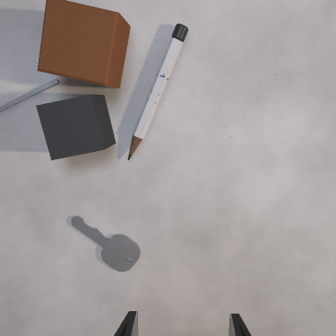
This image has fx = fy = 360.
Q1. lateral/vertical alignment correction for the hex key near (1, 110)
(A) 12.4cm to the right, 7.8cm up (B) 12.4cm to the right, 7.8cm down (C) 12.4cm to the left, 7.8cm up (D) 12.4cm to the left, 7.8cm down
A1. (C)

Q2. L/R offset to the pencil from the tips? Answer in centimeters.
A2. 1.8cm to the left

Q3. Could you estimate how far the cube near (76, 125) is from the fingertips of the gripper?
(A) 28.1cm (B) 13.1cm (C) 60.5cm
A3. (B)

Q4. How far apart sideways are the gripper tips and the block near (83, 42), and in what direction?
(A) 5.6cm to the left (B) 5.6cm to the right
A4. (A)

